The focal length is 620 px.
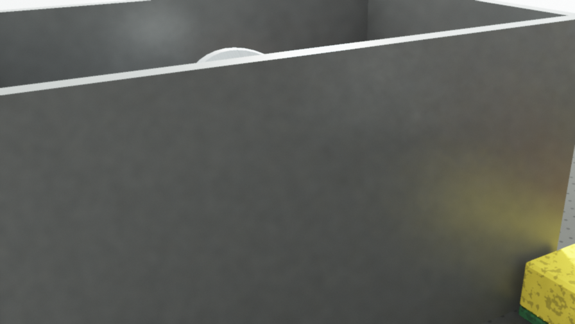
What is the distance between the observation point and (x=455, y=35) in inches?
10.96

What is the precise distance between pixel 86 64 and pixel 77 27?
0.024m

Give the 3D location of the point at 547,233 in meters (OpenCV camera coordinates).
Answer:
(0.150, 0.041, 0.360)

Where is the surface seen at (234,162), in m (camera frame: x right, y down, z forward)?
(-0.021, 0.000, 0.247)

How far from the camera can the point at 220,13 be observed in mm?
424

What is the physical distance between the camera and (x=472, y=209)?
322 millimetres

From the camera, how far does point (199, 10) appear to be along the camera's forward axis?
0.417 metres

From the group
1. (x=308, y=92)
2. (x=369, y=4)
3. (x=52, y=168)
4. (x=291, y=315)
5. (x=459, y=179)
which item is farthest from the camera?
(x=369, y=4)

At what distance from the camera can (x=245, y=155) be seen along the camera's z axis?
0.248 m

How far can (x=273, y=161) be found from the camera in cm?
25.5

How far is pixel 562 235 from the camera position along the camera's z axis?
1.485 feet

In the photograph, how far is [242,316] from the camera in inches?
10.82

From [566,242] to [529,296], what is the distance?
0.110 m

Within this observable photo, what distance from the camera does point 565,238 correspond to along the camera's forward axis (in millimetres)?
449

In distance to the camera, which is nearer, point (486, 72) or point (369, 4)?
point (486, 72)

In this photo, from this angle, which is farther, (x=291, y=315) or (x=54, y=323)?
(x=291, y=315)

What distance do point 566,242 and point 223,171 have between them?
0.996ft

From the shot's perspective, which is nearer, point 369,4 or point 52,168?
point 52,168

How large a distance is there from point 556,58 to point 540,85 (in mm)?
16

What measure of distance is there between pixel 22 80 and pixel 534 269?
1.052 feet

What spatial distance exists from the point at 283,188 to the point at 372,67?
0.063 meters

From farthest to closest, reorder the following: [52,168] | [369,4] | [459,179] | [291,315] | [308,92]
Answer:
1. [369,4]
2. [459,179]
3. [291,315]
4. [308,92]
5. [52,168]

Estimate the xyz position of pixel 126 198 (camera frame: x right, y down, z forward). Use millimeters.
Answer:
(-60, 14, 231)
